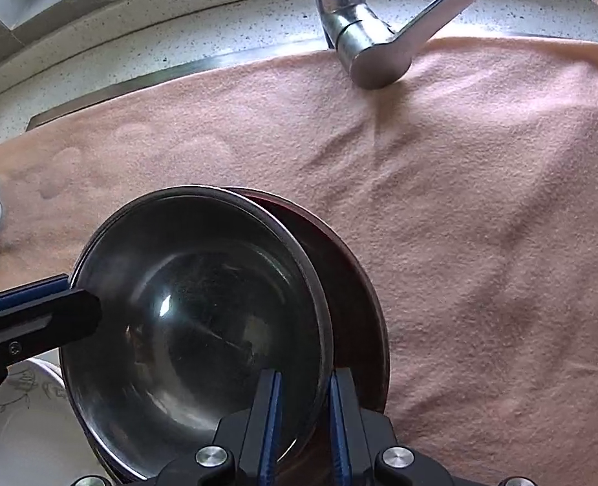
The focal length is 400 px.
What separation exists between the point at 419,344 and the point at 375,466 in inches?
5.12

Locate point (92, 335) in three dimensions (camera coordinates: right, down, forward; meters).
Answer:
(-0.079, 0.034, 0.134)

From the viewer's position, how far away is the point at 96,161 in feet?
0.974

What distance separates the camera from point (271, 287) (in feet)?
0.500

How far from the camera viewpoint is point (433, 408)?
0.182 m

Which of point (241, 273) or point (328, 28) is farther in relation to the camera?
point (328, 28)

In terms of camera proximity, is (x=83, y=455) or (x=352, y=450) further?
(x=83, y=455)

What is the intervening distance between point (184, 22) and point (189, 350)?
39.4 cm

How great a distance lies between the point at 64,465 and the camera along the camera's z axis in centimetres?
19.4

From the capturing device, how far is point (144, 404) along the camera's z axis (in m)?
0.152

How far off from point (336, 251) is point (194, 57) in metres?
0.319

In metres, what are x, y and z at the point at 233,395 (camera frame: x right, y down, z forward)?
(-0.027, 0.062, 0.153)

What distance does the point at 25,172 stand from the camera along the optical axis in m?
0.326

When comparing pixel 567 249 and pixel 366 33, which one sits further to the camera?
pixel 366 33

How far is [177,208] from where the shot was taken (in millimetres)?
145

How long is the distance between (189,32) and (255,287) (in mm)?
358

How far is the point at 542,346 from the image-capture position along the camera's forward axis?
0.179m

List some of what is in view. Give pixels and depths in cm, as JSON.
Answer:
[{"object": "dark red plate", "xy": [353, 293], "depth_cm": 13.9}, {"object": "steel bowl", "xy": [198, 318], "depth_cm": 16.3}, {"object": "pink towel", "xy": [527, 248], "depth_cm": 19.6}, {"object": "white plate", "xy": [10, 474], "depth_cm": 20.1}, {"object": "chrome faucet", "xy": [353, 8], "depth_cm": 23.9}]
